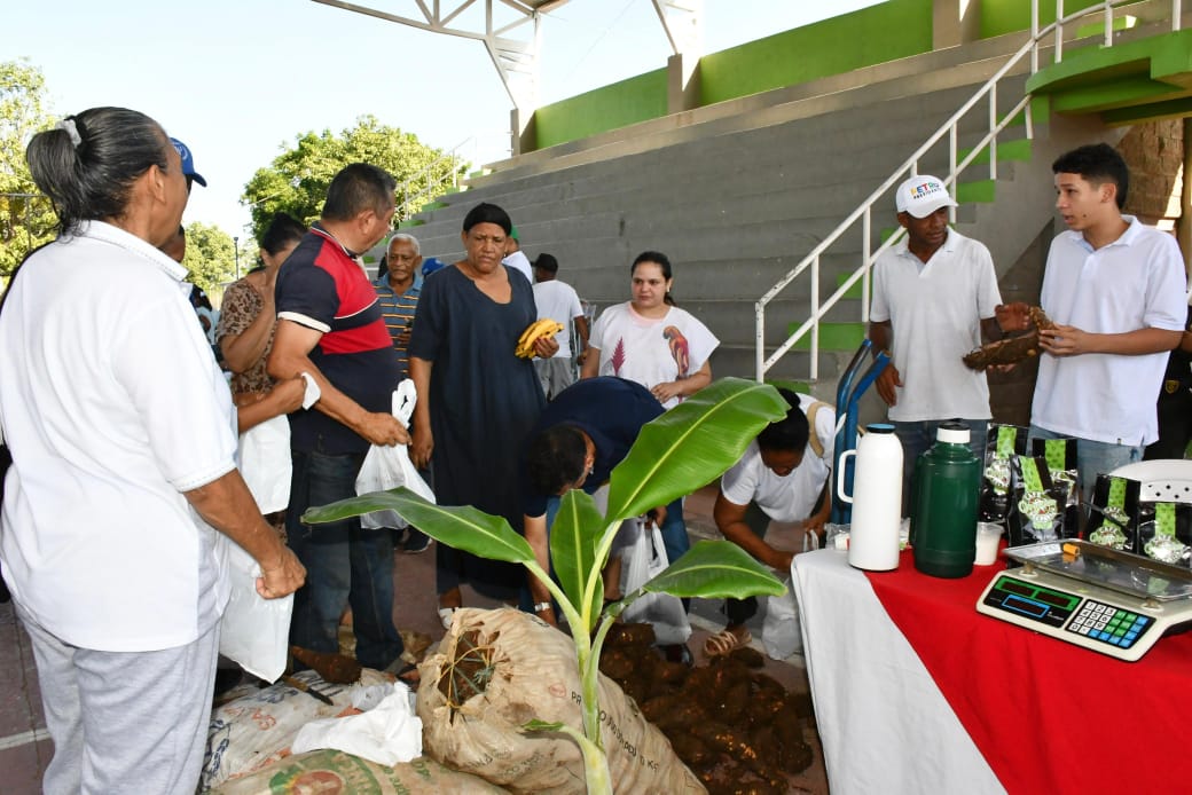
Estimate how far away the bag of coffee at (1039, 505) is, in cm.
197.9
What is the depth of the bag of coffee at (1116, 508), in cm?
183.3
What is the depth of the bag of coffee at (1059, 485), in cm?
199.9
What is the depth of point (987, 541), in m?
1.94
